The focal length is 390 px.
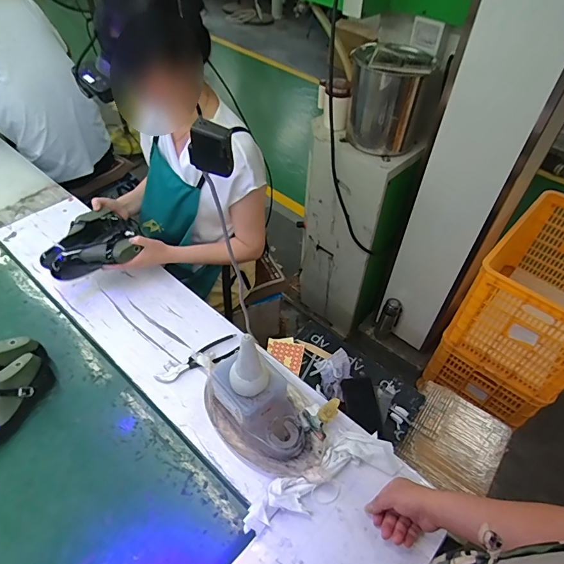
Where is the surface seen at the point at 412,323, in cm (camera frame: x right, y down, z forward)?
(56.1, 18.2, 163.9)

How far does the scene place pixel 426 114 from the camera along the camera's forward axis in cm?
124.7

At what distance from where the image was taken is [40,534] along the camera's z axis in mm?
670

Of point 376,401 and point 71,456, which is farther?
point 376,401

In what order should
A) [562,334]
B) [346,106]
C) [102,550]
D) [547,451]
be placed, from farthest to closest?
[547,451], [346,106], [562,334], [102,550]

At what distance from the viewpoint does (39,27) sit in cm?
155.6

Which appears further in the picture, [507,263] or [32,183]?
[507,263]

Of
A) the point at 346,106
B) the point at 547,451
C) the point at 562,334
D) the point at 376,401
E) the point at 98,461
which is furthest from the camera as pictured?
the point at 547,451

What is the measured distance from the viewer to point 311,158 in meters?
1.426

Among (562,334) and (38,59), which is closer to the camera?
(562,334)

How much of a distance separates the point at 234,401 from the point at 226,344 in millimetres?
211

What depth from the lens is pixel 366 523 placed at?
0.638 meters

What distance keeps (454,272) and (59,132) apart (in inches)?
63.71

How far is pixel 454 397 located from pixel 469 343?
15.41 inches

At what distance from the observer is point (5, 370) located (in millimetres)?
804

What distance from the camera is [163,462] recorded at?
758 millimetres

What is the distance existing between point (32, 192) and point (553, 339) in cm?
164.5

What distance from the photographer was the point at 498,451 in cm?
88.7

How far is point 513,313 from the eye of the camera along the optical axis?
1.138 meters

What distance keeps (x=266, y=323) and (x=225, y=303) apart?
242mm

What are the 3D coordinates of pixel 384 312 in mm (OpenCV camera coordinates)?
(444, 136, 1649)

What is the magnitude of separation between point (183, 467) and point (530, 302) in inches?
40.01

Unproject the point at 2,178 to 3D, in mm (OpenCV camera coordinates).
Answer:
(-903, -329, 1353)
